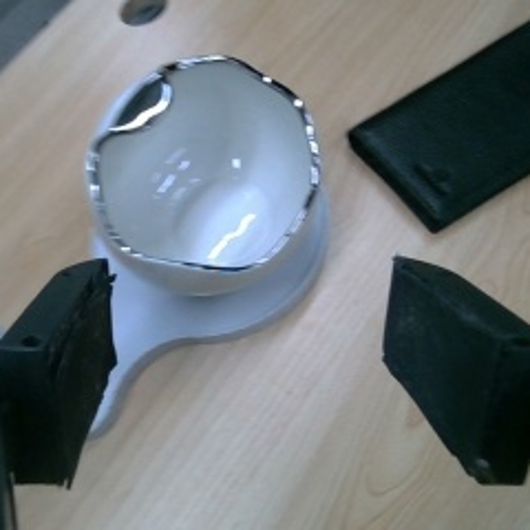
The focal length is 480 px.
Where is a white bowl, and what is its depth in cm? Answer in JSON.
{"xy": [204, 160], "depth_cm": 33.2}
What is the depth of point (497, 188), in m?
0.297
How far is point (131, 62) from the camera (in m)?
0.437
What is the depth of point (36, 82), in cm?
45.7
